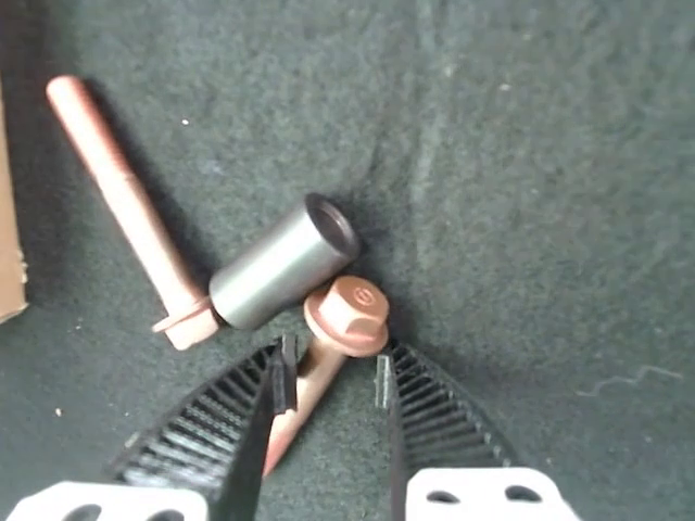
<question>Work out how far the short grey metal sleeve @ (277, 270) is from the camera's viewpoint. Use inches. Round it.</question>
<answer>5 inches.</answer>
<question>Work out how far the point at (121, 221) is from the camera's viewpoint.
Options: 5 inches | 1 inch | 3 inches | 10 inches</question>
<answer>5 inches</answer>
<question>Work out how far the point at (253, 45) is from the camera's viewpoint.
Options: 7 inches | 4 inches</question>
<answer>4 inches</answer>
<question>Work out how far the point at (127, 309) is from the camera's viewpoint.
Options: 12 inches | 6 inches</question>
<answer>6 inches</answer>
<question>Work out how far the point at (595, 302) is from the camera's viewpoint.
Options: 16 inches | 8 inches | 4 inches | 2 inches</question>
<answer>4 inches</answer>
<question>Work out how far the point at (25, 84) is from the camera's viewpoint.
Options: 2 inches | 5 inches | 1 inch | 3 inches</question>
<answer>5 inches</answer>
